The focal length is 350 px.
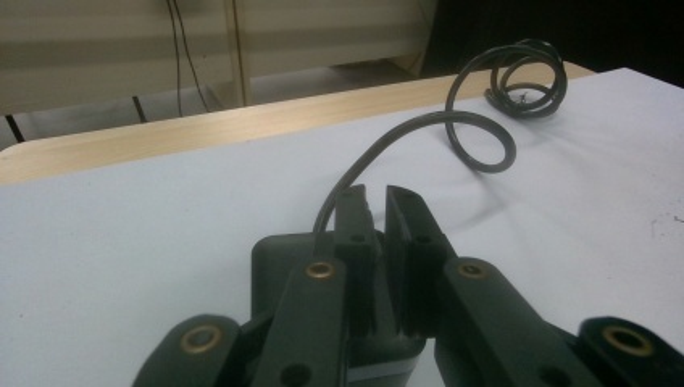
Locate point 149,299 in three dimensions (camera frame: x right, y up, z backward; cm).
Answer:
(-10.3, -5.6, -18.6)

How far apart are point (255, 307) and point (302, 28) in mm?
1447

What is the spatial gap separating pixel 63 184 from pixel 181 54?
1125mm

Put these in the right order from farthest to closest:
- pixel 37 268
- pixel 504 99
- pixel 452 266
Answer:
pixel 504 99 → pixel 37 268 → pixel 452 266

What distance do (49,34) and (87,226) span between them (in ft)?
3.78

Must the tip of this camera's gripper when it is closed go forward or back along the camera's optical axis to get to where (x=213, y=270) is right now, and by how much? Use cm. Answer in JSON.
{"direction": "forward", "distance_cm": 8.9}

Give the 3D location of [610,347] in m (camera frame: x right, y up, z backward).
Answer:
(0.042, -0.024, -0.054)

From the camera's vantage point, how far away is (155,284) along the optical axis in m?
0.19

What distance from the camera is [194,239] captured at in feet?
0.72

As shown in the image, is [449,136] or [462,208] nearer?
[462,208]

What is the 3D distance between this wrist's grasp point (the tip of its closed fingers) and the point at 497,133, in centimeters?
14.3

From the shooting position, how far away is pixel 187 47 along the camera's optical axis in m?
1.20

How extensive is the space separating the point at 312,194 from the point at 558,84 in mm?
264

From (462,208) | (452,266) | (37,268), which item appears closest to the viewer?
(452,266)

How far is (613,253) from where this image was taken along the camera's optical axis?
0.24 m

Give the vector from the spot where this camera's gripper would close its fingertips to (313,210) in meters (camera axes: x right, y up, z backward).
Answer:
(-0.030, -0.004, -0.132)

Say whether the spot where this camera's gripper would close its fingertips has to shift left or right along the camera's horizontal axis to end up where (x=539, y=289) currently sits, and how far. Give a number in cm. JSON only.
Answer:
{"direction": "right", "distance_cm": 10.9}

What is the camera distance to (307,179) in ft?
0.89

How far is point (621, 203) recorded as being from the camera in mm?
280

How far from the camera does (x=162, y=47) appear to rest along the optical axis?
1.16 meters

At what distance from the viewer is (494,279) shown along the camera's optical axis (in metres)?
0.07

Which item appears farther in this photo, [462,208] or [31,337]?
[462,208]

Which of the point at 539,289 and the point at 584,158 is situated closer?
the point at 539,289

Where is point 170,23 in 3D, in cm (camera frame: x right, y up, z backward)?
(-55.8, 55.3, -112.6)

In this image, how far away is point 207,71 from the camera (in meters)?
1.28

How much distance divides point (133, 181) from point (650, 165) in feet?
1.48

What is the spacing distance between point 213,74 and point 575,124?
122.9cm
